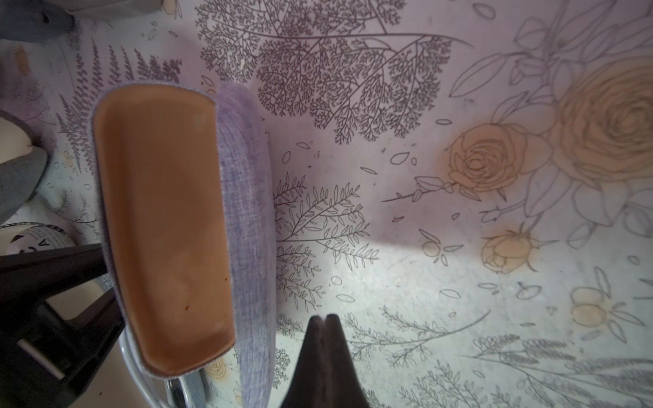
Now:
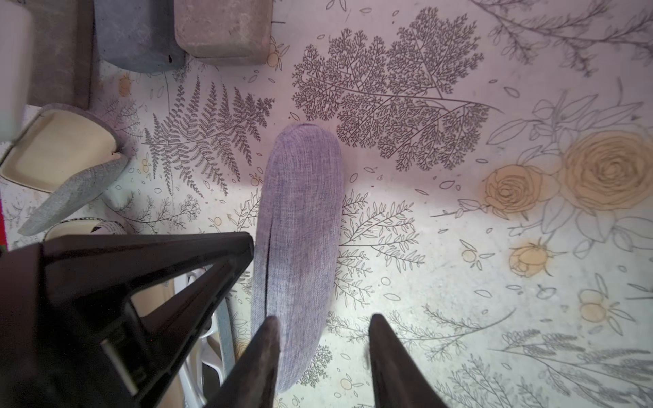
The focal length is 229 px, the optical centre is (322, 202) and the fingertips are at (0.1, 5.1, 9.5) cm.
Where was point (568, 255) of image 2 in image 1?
[559, 244]
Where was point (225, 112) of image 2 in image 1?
[131, 84]
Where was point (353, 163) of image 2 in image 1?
[283, 138]
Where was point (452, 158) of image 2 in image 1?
[404, 122]
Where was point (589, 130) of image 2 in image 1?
[601, 60]
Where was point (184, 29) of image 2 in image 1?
out of view
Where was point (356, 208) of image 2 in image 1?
[294, 195]
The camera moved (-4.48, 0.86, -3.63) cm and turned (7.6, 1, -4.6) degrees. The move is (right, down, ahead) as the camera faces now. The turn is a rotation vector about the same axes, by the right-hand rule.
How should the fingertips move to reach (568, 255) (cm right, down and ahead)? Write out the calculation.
Same point in image 1: (559, 244)
Lens distortion: small
Corrected for the turn = (559, 244) rotated by (-7.6, -1, 4.6) degrees = (555, 295)
Disparity in y = 295 - 255 = 40 px
Pixels from centre = 295 - 202 = 93 px
Depth = (focal length * move down - pixels from centre * move ahead) / disparity = (229 * 0.86 - 93 * (-3.63)) / 40 = (196.94 - (-337.59)) / 40 = 534.53 / 40 = 13.4 cm
Right of the camera ~ 14.4 cm
Down from the camera ~ 2.9 cm
Offset = (right, down, depth) - fingertips = (14.4, 2.9, 13.4) - (0.1, 5.1, 9.5) = (14.3, -2.2, 3.9) cm
Between the fingers? no
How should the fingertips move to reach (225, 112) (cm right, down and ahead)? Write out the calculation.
Same point in image 1: (131, 84)
Lens distortion: small
Corrected for the turn = (131, 84) rotated by (-7.6, -1, 4.6) degrees = (145, 105)
Disparity in x = 145 - 225 = -80 px
Pixels from centre = 145 - 322 = -177 px
Depth = (focal length * move right - pixels from centre * move ahead) / disparity = (229 * (-4.48) - (-177) * (-3.63)) / (-80) = (-1025.92 - 642.51) / (-80) = -1668.43 / (-80) = 20.9 cm
Right of the camera ~ -8.9 cm
Down from the camera ~ -7.6 cm
Offset = (right, down, depth) - fingertips = (-8.9, -7.6, 20.9) - (0.1, 5.1, 9.5) = (-9.0, -12.7, 11.4) cm
Between the fingers? no
